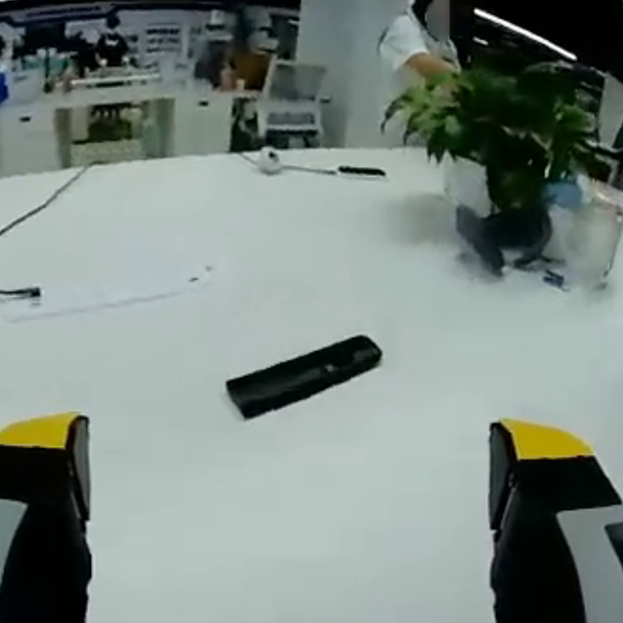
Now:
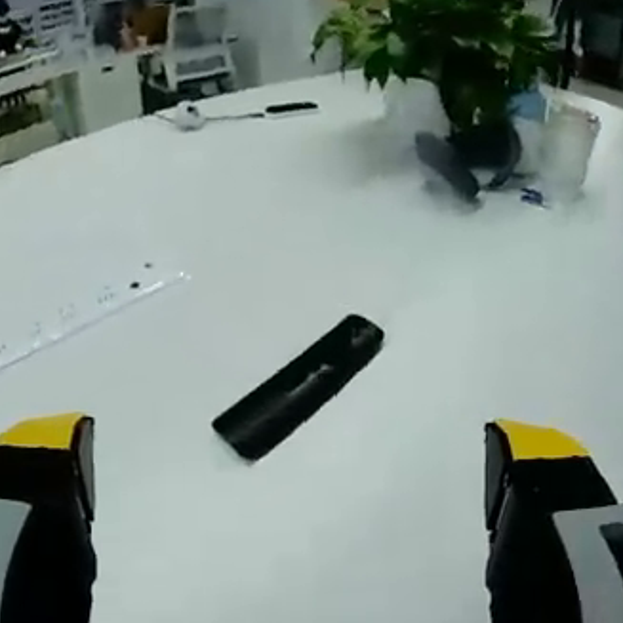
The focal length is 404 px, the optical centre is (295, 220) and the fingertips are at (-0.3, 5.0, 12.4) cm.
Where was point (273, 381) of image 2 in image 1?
[286, 365]
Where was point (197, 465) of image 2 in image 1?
[203, 420]
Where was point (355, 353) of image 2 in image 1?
[356, 363]
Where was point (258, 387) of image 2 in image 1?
[271, 368]
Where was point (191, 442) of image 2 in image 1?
[202, 400]
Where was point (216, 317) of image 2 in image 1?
[252, 315]
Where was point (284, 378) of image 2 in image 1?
[295, 364]
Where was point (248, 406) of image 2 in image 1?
[259, 379]
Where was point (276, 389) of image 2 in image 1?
[287, 371]
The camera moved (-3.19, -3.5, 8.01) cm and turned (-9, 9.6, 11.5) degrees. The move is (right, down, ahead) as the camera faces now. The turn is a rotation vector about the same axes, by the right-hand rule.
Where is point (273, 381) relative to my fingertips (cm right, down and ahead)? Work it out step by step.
In image 1: (286, 365)
Lens distortion: small
Without the rotation = (286, 365) rotated by (9, -9.6, -11.5) degrees = (242, 304)
Disparity in y = 304 - 381 = -77 px
Pixels from centre = 304 - 220 = 84 px
Depth = (focal length × move down - pixels from centre × move ahead) / disparity = (404 × (-3.5) - 84 × 8.01) / (-77) = (-1414 - 672.84) / (-77) = -2086.84 / (-77) = 27.1 cm
Right of the camera ≈ -1.6 cm
Down from the camera ≈ 11.4 cm
Offset = (right, down, depth) - fingertips = (-1.6, 11.4, 27.1) - (-0.3, 5.0, 12.4) = (-1.3, 6.4, 14.7) cm
Would the fingertips close on that exact spot? no
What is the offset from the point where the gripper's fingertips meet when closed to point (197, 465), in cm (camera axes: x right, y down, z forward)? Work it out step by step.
In image 1: (203, 420)
Lens distortion: too large to triangulate
Depth by eye ≈ 22.6 cm
Right of the camera ≈ -6.5 cm
Down from the camera ≈ 16.2 cm
Offset = (right, down, depth) - fingertips = (-6.5, 16.2, 22.6) - (-0.3, 5.0, 12.4) = (-6.2, 11.2, 10.2) cm
Would the fingertips close on that exact spot? no
